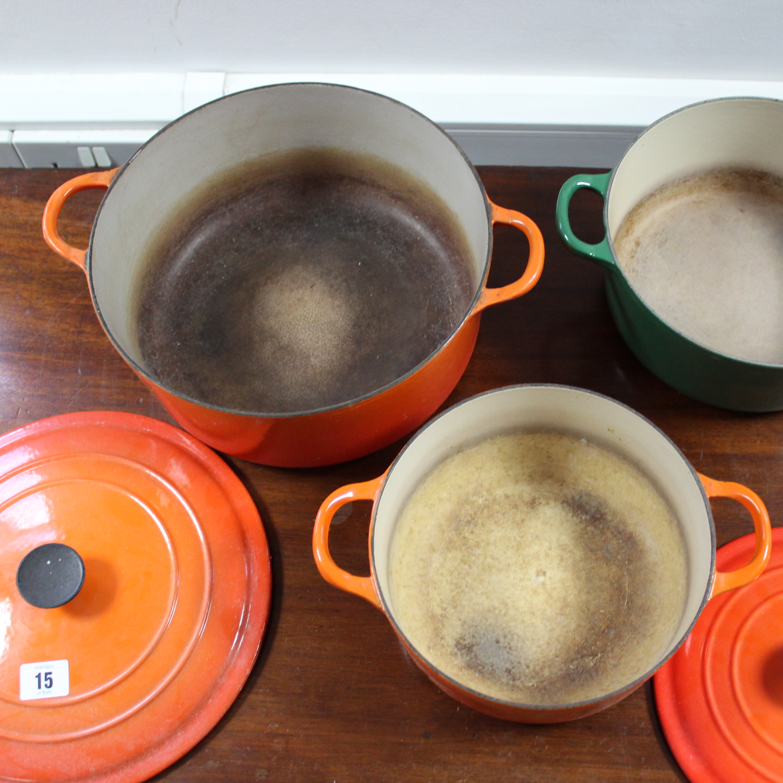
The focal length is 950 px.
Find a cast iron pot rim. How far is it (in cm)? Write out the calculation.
Location: (350, 400)
Opposite edges: (88, 289), (490, 230)
Size in the image = sqrt((490 - 88)^2 + (289 - 230)^2) = 406 px
Actual size ≈ 26.3 cm
Distance from the camera = focal length * actual size / size in the image = 950 * 26.3 / 406 = 61.5 cm
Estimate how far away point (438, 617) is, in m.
0.689
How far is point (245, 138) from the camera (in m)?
0.793
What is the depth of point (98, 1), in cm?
84.8
